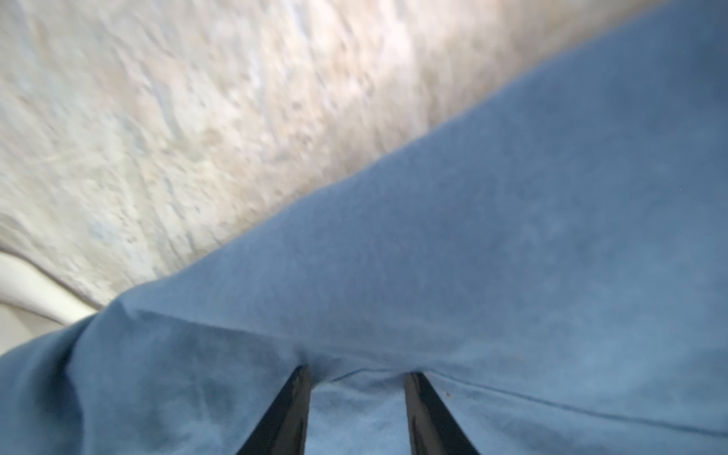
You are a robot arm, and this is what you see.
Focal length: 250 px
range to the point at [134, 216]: 9 cm
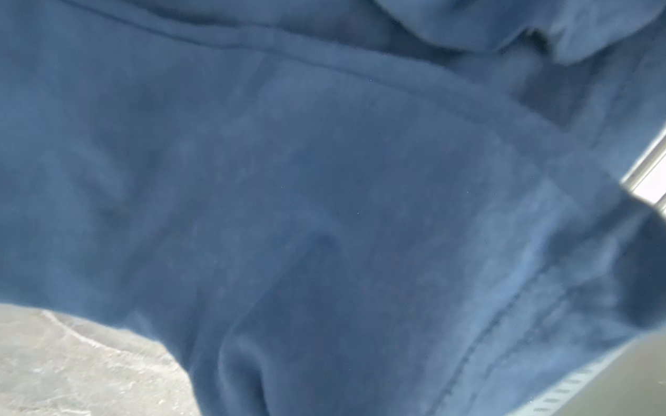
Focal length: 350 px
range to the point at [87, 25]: 7 cm
